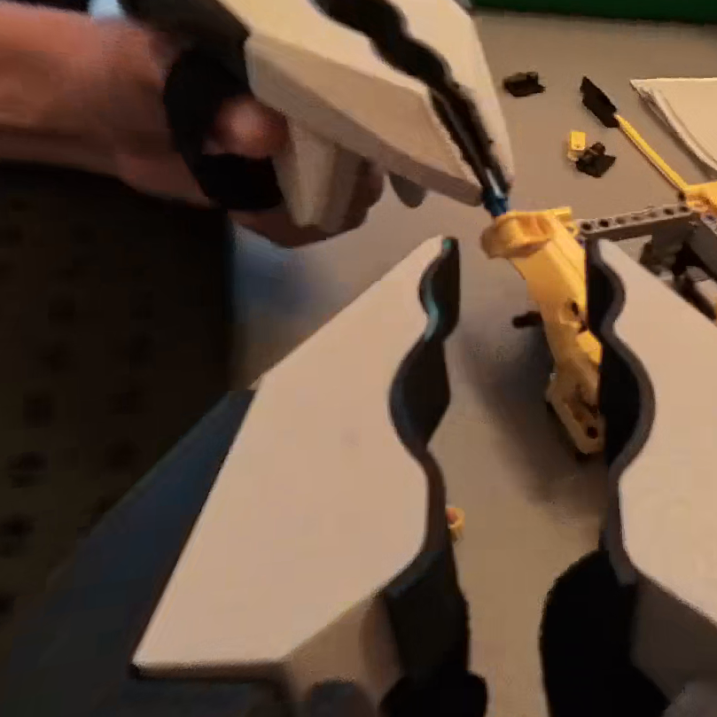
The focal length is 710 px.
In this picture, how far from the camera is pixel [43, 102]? 28.7 centimetres
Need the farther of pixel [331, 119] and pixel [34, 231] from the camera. Pixel [34, 231]
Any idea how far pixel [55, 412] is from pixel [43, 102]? 11.9 centimetres
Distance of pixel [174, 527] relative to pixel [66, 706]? 1.9 centimetres
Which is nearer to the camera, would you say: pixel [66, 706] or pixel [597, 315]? Pixel [66, 706]
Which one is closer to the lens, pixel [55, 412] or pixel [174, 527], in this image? Pixel [174, 527]
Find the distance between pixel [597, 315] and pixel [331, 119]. 7.8 centimetres
